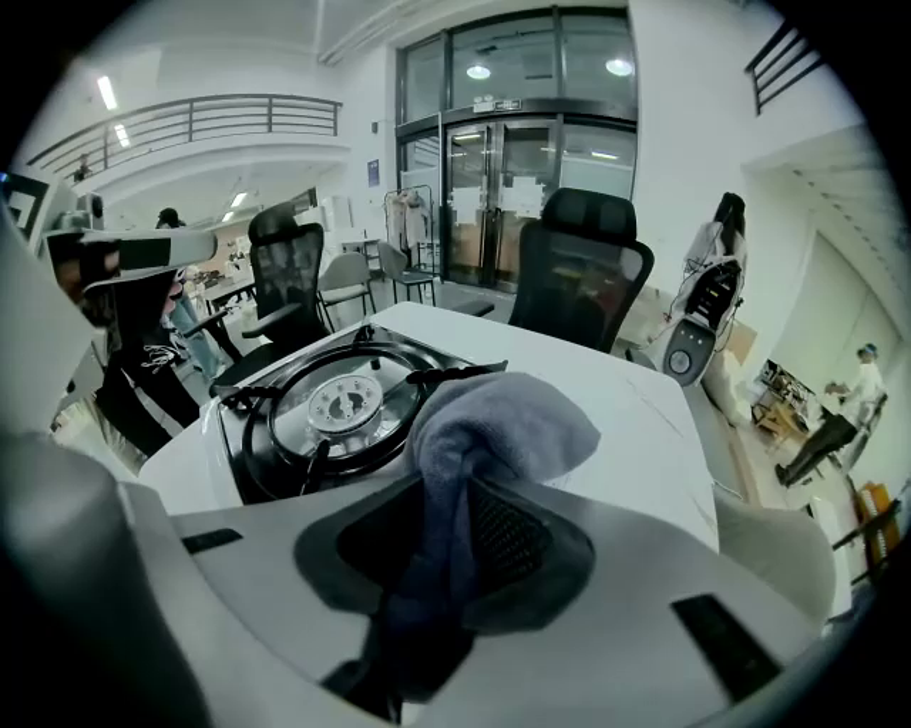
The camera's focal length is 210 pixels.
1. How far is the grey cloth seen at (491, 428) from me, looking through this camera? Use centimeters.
roughly 10.0 centimeters
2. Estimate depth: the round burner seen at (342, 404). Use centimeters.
roughly 17.3 centimeters
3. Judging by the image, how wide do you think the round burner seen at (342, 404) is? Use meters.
roughly 0.067 meters
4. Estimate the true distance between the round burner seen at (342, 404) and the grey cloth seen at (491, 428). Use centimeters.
roughly 13.4 centimeters
